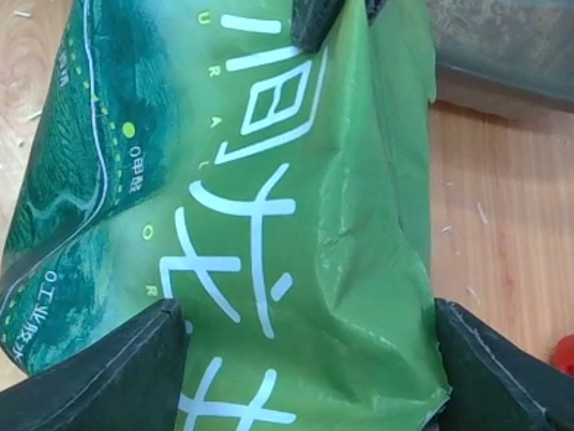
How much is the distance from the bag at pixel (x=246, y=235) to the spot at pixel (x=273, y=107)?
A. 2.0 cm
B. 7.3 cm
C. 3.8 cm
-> C. 3.8 cm
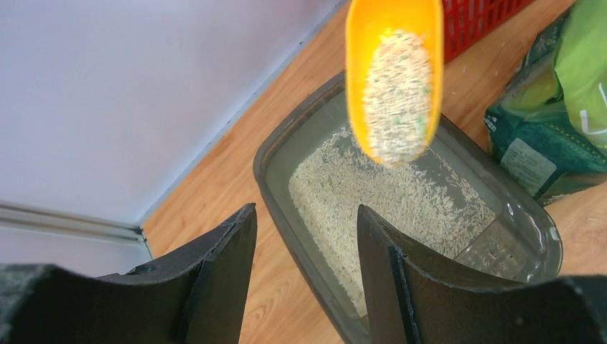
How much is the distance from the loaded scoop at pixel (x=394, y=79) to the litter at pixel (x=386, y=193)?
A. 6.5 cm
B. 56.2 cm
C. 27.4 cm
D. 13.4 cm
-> C. 27.4 cm
